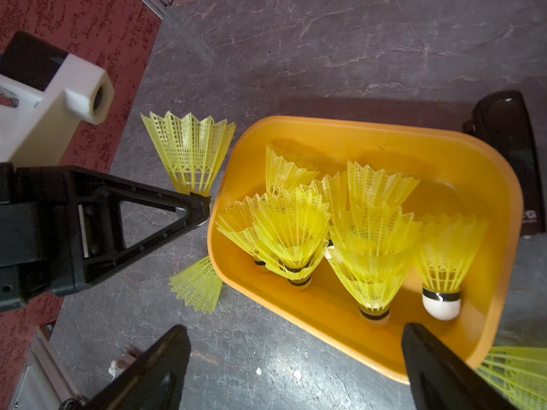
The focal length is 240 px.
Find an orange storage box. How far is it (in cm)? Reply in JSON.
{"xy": [463, 172], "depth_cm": 18.5}
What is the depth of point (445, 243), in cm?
16.6
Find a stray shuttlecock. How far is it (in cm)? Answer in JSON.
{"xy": [197, 283], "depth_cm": 27.5}
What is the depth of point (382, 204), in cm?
19.6
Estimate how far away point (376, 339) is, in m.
0.187
